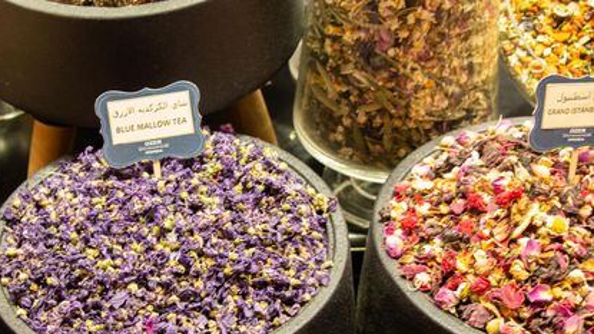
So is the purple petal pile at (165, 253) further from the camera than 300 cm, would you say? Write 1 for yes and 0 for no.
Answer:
0
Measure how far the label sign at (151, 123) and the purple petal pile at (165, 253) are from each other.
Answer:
14.6 cm or so.
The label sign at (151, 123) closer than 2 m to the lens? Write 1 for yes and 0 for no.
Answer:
1
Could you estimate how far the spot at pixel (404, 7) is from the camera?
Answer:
I'd estimate 163.4 cm.
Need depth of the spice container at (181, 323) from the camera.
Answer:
The depth is 143.4 cm.
